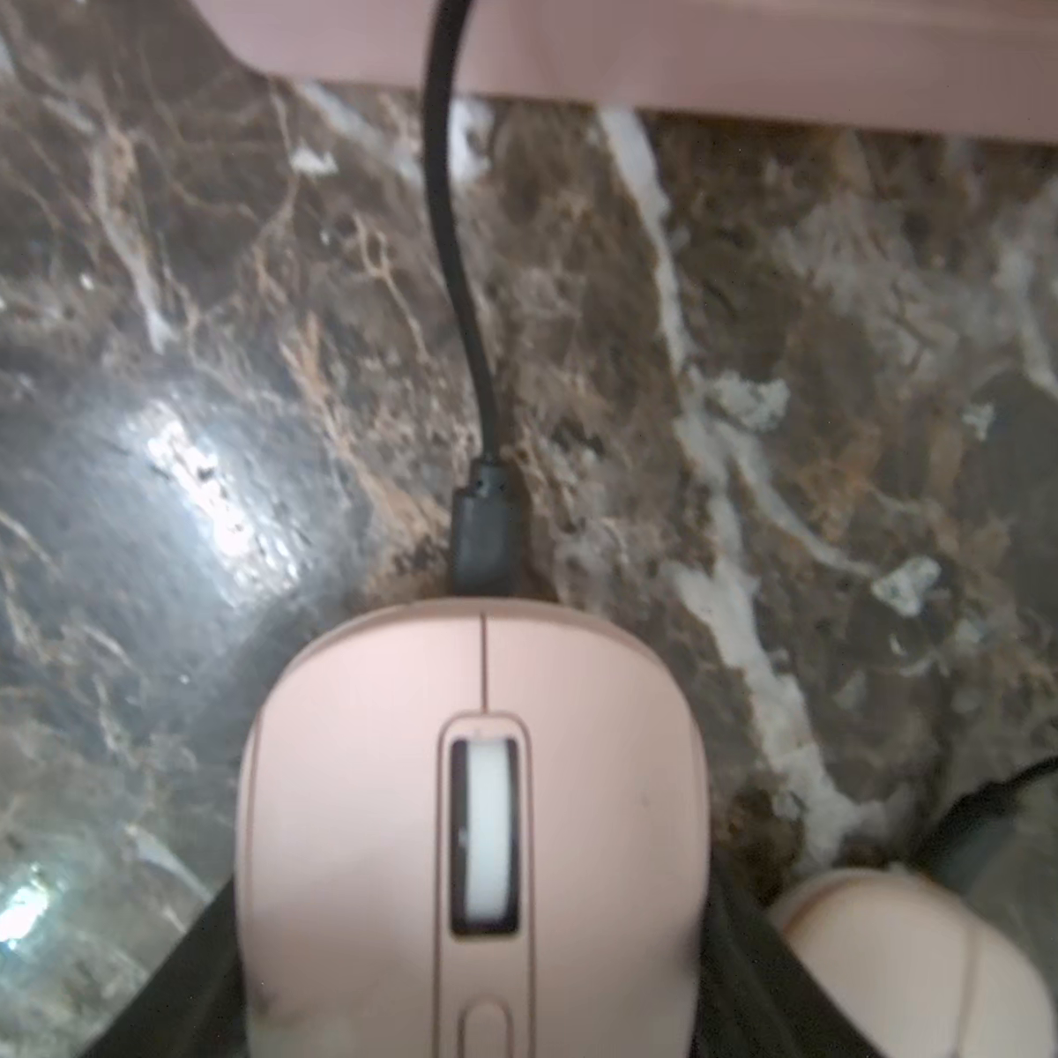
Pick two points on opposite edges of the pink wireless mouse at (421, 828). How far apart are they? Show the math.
True span ≈ 5.7 cm
Opposite edges: (237, 828), (708, 828)
Apparent span = 708 − 237 = 471 px
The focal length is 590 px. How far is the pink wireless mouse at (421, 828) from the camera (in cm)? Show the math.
Distance from the camera = focal length × true span / apparent span = 590 × 5.7 / 471 = 7.1 cm
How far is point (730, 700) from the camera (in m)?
0.097
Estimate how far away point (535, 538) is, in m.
0.089
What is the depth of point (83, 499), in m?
0.084
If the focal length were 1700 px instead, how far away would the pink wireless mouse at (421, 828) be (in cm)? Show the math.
Distance from the camera = focal length × true span / apparent span = 1700 × 5.7 / 471 = 20.6 cm
